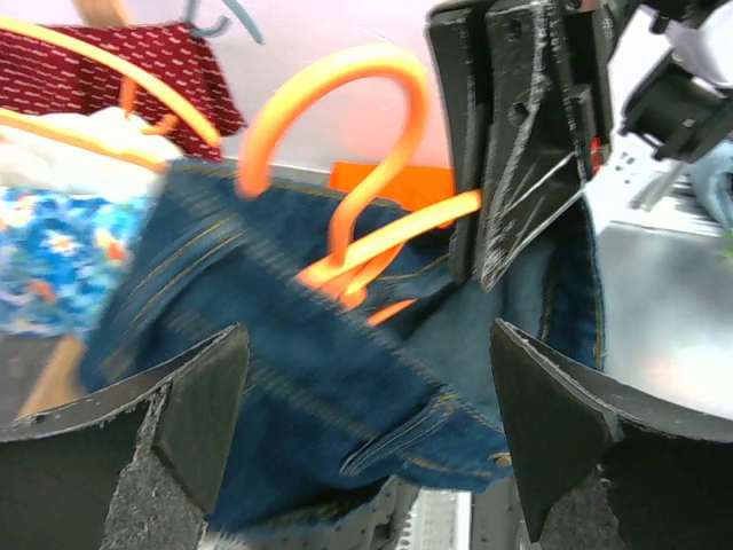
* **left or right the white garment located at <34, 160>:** left
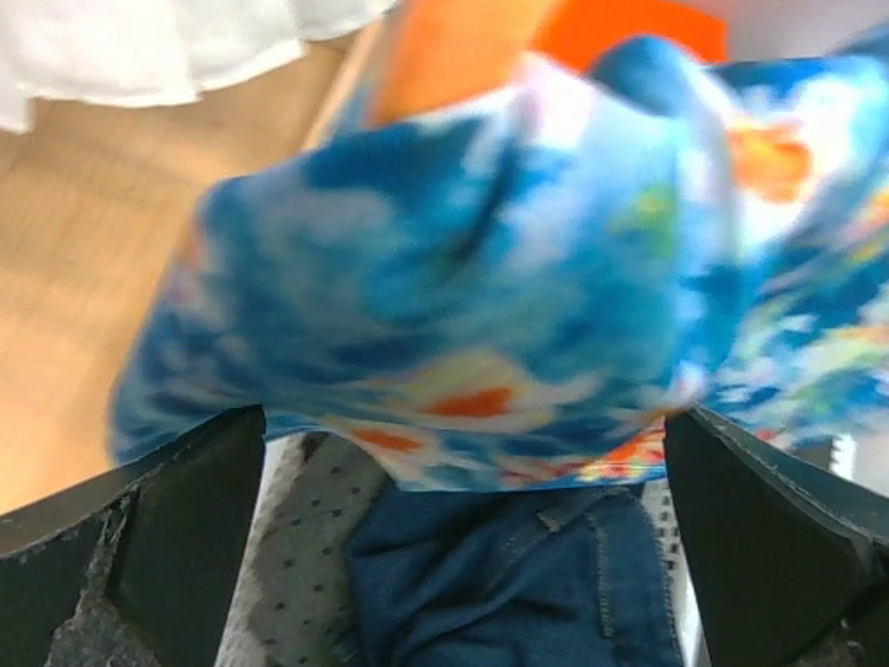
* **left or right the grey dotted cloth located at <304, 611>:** left
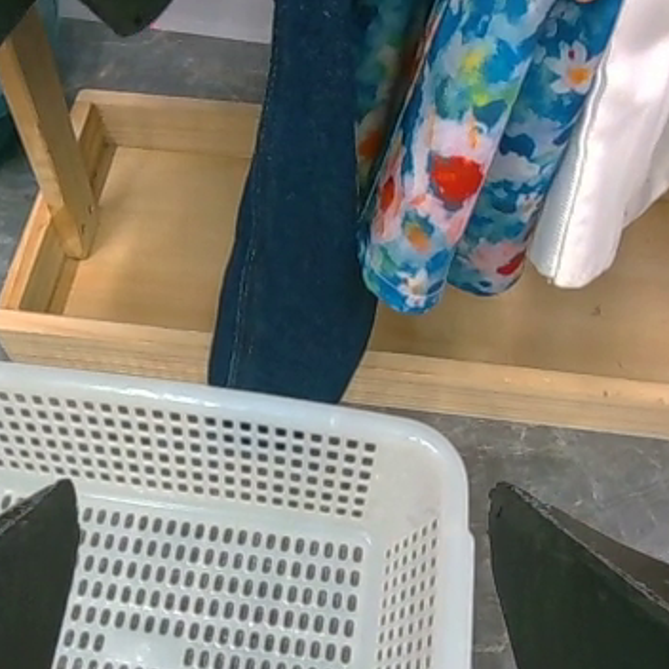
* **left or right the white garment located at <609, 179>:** right
